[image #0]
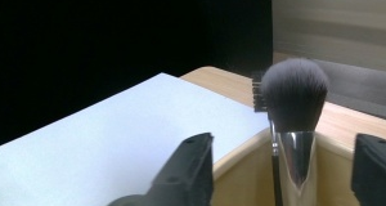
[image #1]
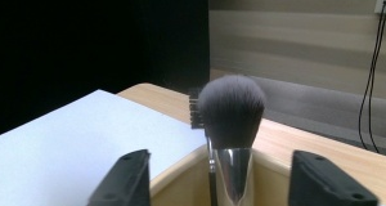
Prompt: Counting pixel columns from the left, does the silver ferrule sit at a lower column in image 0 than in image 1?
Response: No.

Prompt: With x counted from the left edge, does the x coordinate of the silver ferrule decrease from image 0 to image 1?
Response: Yes.

